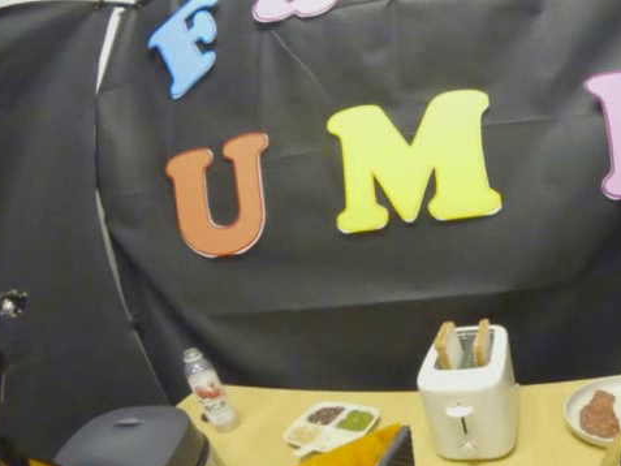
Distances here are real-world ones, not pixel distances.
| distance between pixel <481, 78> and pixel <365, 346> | 71cm |
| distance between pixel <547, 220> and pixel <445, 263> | 23cm |
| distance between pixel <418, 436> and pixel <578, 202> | 59cm |
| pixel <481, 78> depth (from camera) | 79cm |
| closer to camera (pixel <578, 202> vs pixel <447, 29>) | Pixel <578, 202> |
